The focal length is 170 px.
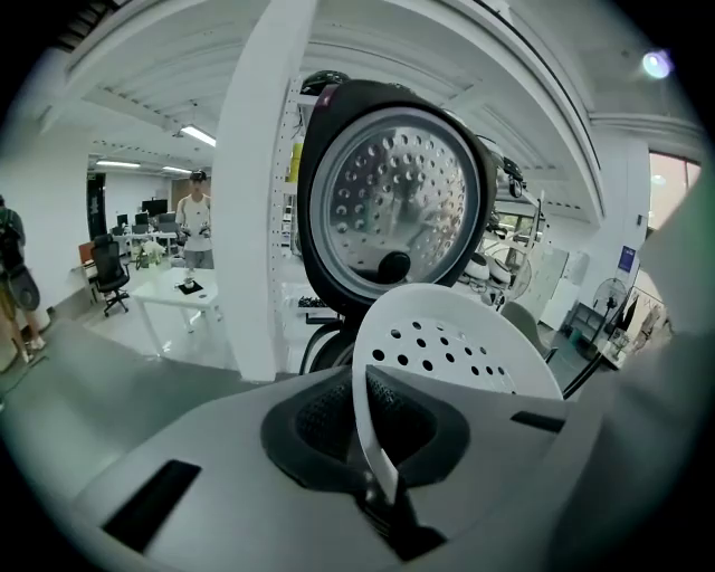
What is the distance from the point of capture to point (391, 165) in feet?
0.501

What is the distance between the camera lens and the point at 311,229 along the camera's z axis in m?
0.156

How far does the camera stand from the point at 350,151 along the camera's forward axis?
131 millimetres

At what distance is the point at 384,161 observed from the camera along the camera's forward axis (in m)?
0.148

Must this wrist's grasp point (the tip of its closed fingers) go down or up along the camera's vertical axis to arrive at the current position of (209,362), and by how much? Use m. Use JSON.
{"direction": "down", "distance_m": 0.513}

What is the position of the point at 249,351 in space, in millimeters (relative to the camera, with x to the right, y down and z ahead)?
(-631, 388, 870)

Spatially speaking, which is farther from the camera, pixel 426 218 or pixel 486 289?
pixel 486 289

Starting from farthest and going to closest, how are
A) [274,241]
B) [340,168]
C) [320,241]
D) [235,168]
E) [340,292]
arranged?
1. [274,241]
2. [235,168]
3. [340,292]
4. [320,241]
5. [340,168]

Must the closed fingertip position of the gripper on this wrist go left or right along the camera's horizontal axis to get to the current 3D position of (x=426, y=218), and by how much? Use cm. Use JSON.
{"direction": "right", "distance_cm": 8.1}

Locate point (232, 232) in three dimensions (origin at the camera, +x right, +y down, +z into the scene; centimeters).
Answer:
(-51.6, -22.2, 60.0)

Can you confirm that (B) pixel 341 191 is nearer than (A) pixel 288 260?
Yes

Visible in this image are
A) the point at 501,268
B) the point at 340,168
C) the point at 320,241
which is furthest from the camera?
the point at 501,268

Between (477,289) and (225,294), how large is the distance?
5.294 feet

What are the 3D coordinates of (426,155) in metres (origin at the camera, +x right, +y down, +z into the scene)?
(0.078, -0.146, 0.154)

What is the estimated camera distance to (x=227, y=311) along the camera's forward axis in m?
0.731

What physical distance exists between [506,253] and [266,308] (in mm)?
6170

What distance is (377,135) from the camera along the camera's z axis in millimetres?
129

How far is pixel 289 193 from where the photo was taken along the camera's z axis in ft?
2.210

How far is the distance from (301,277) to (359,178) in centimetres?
79.3

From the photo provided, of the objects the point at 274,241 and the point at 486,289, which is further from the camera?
the point at 486,289

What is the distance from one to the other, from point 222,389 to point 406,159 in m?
1.410

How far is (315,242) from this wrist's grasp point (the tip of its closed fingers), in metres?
0.122

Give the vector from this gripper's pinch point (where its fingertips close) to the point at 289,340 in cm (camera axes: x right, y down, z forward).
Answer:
(-41.8, 28.2, 87.0)

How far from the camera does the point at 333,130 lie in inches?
4.30

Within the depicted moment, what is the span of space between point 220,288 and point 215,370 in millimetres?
734

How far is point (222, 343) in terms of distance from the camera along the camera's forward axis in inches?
39.81

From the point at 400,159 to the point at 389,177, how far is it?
2.3cm
